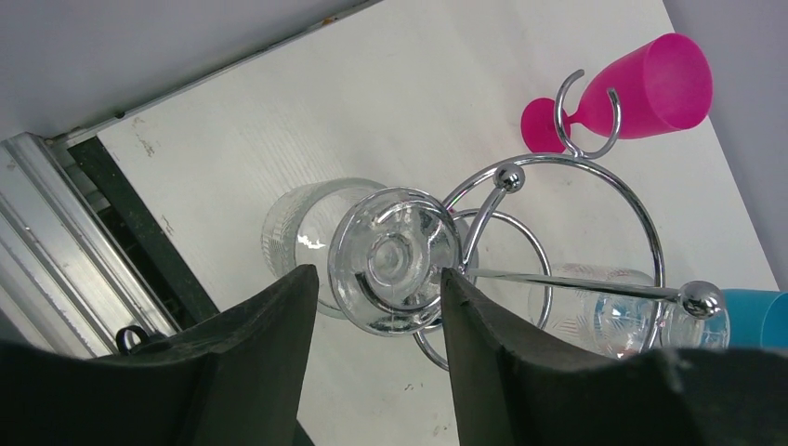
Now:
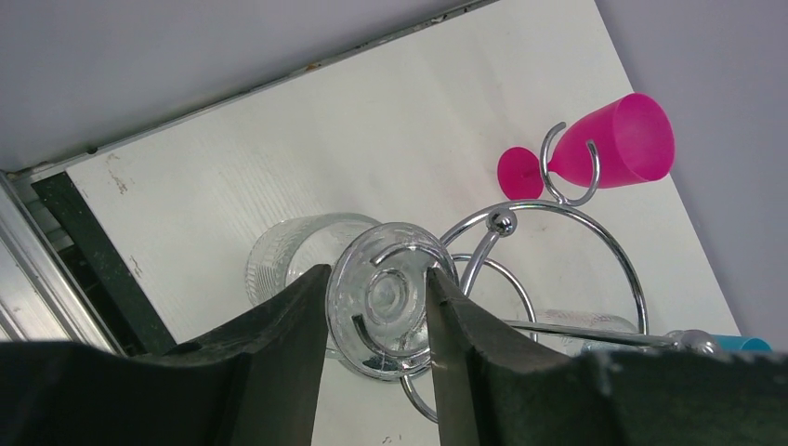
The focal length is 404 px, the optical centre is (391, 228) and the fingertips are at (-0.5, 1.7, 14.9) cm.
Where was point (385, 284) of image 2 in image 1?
[388, 247]
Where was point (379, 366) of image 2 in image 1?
[388, 325]
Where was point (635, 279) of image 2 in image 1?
[653, 234]
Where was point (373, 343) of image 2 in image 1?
[378, 300]
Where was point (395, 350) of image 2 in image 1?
[404, 305]
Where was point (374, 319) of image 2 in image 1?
[379, 281]
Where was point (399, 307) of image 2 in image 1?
[403, 268]
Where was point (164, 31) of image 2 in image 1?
out of view
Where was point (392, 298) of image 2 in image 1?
[396, 261]
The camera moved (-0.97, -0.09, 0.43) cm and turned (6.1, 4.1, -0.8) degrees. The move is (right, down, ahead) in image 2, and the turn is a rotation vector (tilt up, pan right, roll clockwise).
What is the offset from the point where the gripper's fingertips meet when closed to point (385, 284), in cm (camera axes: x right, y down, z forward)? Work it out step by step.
In image 1: (388, 247)
Lens distortion: small
With the camera's turn undone = (388, 247) rotated by (-6.1, -4.1, 0.8) degrees = (358, 290)
Disparity in x = 358 - 385 = -27 px
Pixels from centre = 358 - 391 = -33 px
Depth = (focal length * move right - pixels from centre * move ahead) / disparity = (404 * (-0.97) - (-33) * 0.43) / (-27) = (-391.88 - (-14.19)) / (-27) = -377.69 / (-27) = 14.0 cm
Right of the camera = (x - centre x) * depth / focal length = (385 - 391) * 14.0 / 404 = -0.2 cm
Down from the camera = (y - centre y) * depth / focal length = (284 - 228) * 14.0 / 404 = 1.9 cm
Offset = (right, down, depth) - fingertips = (-0.2, 1.9, 14.0) - (-0.5, 1.7, 14.9) = (0.3, 0.2, -0.9) cm
If I closed now, would that point be between the fingertips? yes
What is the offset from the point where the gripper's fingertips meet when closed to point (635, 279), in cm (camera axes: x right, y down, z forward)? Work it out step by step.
In image 1: (653, 234)
Lens distortion: small
With the camera's turn undone = (653, 234) rotated by (-6.1, -4.1, 0.8) degrees = (615, 279)
Disparity in x = 615 - 635 = -20 px
Pixels from centre = 615 - 391 = 224 px
Depth = (focal length * move right - pixels from centre * move ahead) / disparity = (404 * (-0.97) - 224 * 0.43) / (-20) = (-391.88 - 96.32) / (-20) = -488.2 / (-20) = 24.4 cm
Right of the camera ~ 14.9 cm
Down from the camera ~ 3.1 cm
Offset = (right, down, depth) - fingertips = (14.9, 3.1, 24.4) - (-0.5, 1.7, 14.9) = (15.4, 1.4, 9.5) cm
If I closed now, would that point be between the fingertips? no
